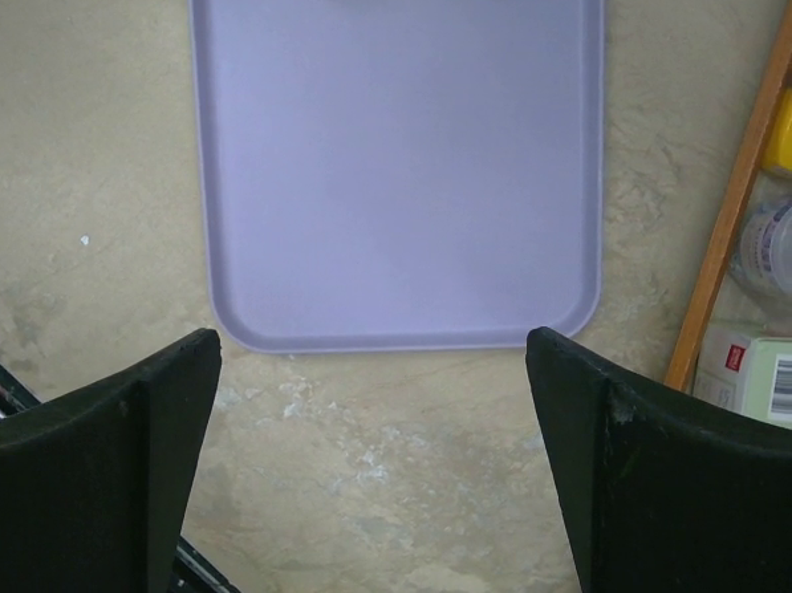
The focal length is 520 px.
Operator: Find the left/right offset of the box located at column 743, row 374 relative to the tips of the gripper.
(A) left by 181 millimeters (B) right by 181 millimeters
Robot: B
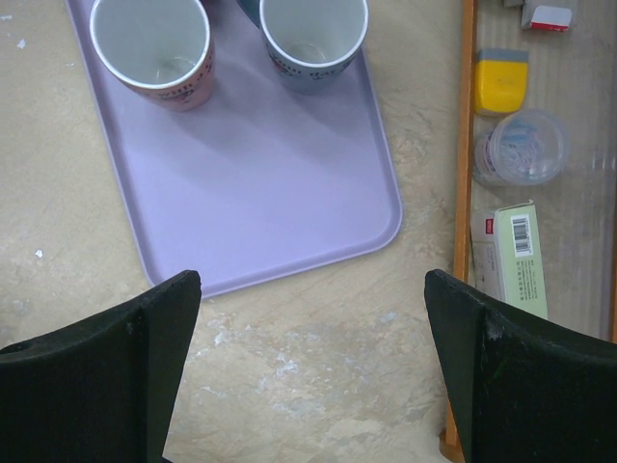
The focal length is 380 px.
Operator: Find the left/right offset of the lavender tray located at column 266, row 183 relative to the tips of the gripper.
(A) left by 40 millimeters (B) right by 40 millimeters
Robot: A
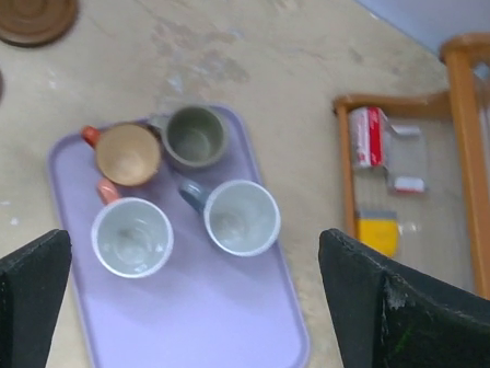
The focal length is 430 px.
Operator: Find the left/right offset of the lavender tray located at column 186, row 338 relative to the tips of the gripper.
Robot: left by 10 millimeters
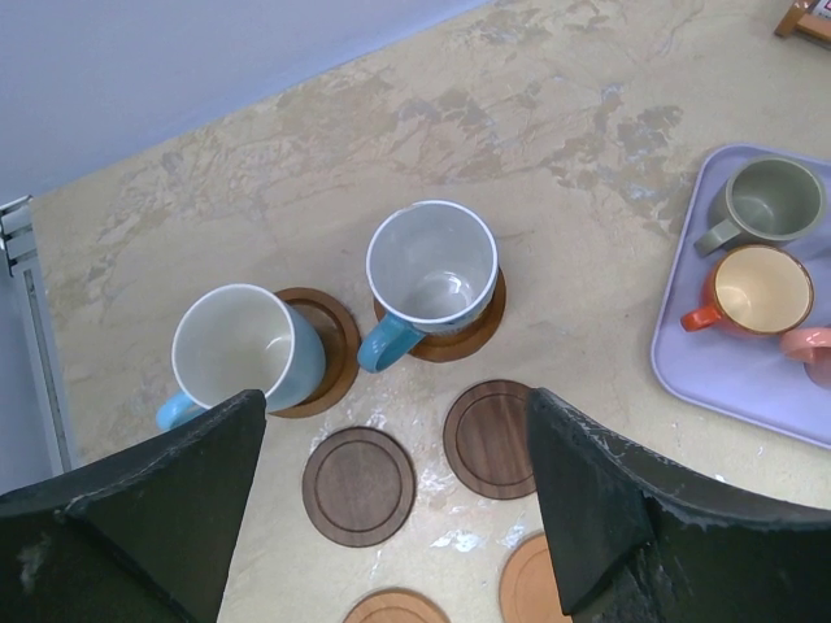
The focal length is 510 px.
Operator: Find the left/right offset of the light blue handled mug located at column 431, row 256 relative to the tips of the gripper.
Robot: right by 17 millimeters
